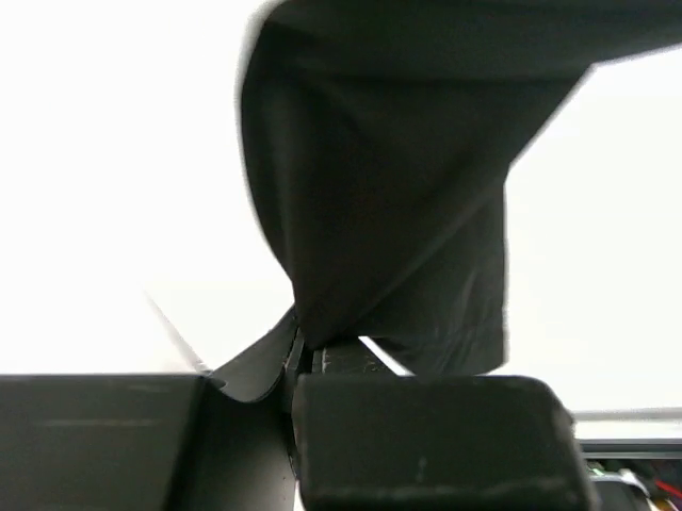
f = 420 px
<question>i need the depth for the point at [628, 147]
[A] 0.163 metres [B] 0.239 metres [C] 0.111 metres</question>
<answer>[A] 0.163 metres</answer>
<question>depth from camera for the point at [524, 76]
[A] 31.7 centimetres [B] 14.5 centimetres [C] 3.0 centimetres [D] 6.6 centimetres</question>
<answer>[B] 14.5 centimetres</answer>
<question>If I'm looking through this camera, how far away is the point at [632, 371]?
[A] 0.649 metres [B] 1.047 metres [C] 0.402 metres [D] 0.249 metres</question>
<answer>[D] 0.249 metres</answer>
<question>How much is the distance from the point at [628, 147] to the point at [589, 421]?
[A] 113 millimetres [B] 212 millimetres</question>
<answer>[B] 212 millimetres</answer>
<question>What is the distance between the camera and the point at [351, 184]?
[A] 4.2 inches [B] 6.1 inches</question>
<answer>[B] 6.1 inches</answer>
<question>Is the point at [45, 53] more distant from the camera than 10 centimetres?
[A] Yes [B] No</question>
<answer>[A] Yes</answer>
